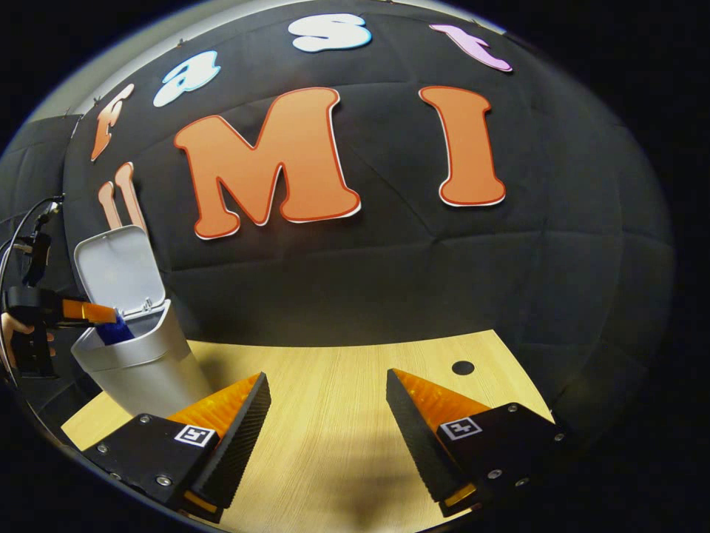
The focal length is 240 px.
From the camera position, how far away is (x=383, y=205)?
0.45 meters

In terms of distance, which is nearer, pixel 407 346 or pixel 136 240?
pixel 136 240

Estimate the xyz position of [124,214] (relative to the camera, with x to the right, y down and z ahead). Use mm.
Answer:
(-664, -187, 430)

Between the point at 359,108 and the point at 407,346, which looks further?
the point at 407,346

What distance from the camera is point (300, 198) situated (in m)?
0.44

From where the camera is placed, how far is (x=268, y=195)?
433 millimetres

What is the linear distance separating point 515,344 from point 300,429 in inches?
26.26

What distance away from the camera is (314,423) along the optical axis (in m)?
0.37

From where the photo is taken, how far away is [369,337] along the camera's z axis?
596 mm

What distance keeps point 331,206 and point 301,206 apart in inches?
2.37

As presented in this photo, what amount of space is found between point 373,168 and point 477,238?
0.28 m

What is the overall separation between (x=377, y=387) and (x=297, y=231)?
41.8cm

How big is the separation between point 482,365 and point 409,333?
0.22 metres

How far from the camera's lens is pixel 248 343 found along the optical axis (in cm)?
62.4

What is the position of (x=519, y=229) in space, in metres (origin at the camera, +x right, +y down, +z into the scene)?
(0.391, -0.099, 0.452)

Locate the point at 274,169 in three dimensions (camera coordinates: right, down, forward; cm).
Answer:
(-15.0, -21.9, 41.0)

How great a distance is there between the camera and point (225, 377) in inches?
19.32

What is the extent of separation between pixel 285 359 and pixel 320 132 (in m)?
0.62

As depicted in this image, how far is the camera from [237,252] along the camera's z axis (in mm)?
494

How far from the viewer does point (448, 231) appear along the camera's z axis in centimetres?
46.7

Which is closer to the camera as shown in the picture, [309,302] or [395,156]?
[395,156]
